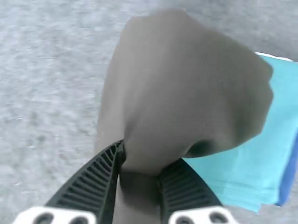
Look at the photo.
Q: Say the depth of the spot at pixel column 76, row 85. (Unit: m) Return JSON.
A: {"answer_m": 0.278}
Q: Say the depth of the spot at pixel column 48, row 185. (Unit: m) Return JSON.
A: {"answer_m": 0.282}
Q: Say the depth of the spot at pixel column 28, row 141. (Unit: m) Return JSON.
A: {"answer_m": 0.279}
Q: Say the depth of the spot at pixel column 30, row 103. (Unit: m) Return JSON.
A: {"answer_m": 0.277}
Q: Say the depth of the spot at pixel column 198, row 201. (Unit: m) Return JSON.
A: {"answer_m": 0.084}
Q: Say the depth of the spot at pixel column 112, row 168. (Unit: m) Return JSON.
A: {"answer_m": 0.105}
